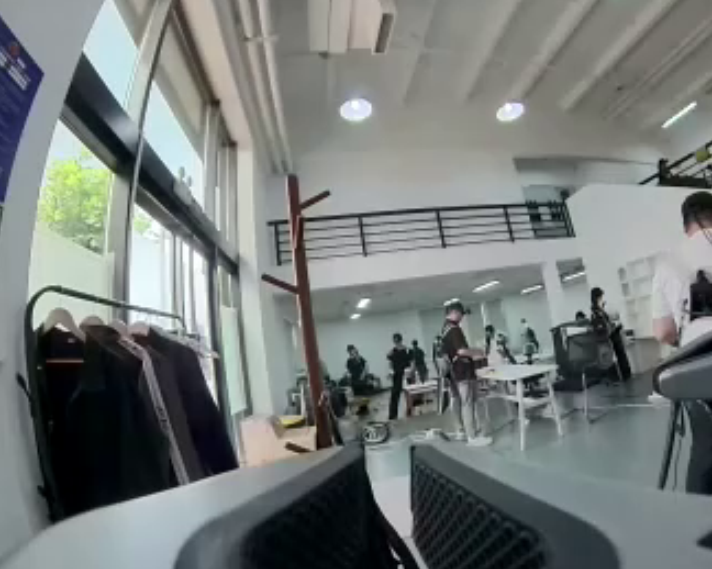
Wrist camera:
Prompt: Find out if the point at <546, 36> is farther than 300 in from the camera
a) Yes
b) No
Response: b

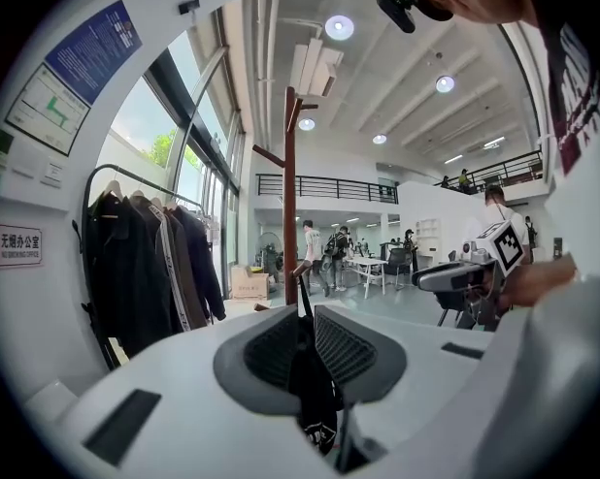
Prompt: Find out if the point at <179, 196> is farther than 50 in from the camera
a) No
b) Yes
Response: a

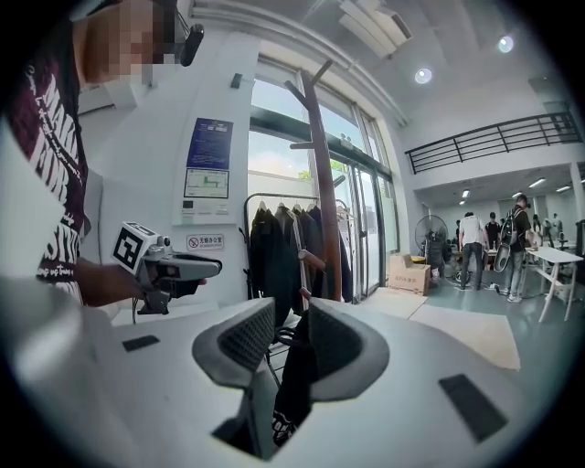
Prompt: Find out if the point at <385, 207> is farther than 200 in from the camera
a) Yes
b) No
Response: b

